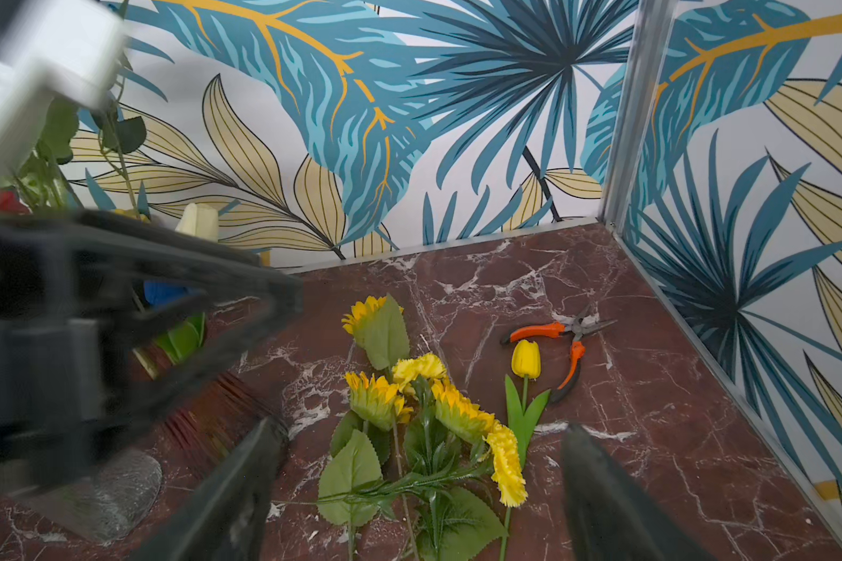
Does the big leaf at column 353, row 468 appear on the right-hand side relative to the gripper?
A: Yes B: No
Answer:
B
Does the yellow tulip at column 525, row 354 appear on the right-hand side relative to the gripper?
A: Yes B: No
Answer:
A
How far forward, along the gripper's axis, is the yellow tulip at column 525, row 354 from the tips of the jaws?
A: 28.1 in B: 11.6 in C: 18.1 in D: 43.7 in
Answer:
B
How far does the camera sit from the big leaf at column 353, row 468?
A: 15.3 in B: 28.0 in
Answer:
A
Compute the up-down displacement of the big leaf at column 353, row 468 from the gripper's pointing axis in the end effector's frame.
A: 11.6 in up B: 11.6 in down
Answer:
B
